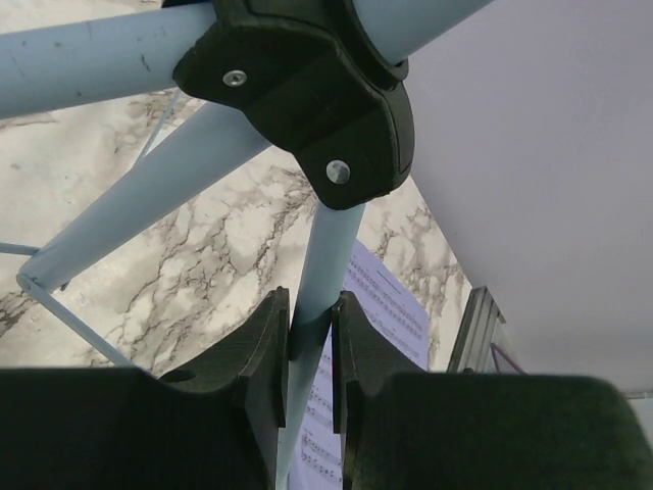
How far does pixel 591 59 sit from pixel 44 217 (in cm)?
65.4

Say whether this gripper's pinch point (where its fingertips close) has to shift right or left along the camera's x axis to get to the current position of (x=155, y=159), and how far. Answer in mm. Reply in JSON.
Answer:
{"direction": "left", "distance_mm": 48}

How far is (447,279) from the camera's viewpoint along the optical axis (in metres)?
0.679

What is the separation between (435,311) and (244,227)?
35.7cm

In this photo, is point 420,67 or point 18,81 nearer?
point 18,81

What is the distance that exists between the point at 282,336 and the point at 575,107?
64.1 centimetres

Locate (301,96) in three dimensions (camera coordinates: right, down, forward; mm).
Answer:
(-6, -34, 89)

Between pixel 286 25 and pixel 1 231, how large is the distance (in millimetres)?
246

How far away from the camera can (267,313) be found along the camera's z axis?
0.116 m

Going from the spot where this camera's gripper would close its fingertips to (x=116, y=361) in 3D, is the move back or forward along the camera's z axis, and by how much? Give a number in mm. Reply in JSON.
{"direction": "forward", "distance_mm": 107}

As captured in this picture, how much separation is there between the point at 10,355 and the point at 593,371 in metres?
0.890

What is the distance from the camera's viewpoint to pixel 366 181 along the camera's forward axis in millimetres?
101

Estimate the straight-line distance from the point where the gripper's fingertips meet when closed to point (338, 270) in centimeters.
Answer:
3.5

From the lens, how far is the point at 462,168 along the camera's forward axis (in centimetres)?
68.4

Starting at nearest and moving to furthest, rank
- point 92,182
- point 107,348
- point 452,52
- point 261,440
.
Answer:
1. point 261,440
2. point 107,348
3. point 92,182
4. point 452,52

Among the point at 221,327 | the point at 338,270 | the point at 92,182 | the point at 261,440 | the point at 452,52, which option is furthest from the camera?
the point at 452,52

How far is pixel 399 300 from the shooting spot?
1.773 feet

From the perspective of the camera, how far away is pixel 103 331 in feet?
0.850

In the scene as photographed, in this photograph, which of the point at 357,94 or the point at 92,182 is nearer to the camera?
the point at 357,94

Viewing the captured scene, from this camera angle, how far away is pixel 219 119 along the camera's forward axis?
4.40 inches

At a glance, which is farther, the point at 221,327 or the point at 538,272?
the point at 538,272

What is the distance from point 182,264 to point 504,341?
0.678 metres

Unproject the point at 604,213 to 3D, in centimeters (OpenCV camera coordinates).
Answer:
(43.1, -5.7, 62.1)

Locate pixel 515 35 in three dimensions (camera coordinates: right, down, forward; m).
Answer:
(0.264, -0.305, 0.562)

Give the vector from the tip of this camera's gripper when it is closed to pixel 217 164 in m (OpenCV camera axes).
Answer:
(-0.027, -0.045, -0.029)

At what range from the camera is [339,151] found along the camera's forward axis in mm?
98

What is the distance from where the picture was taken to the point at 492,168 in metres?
0.663
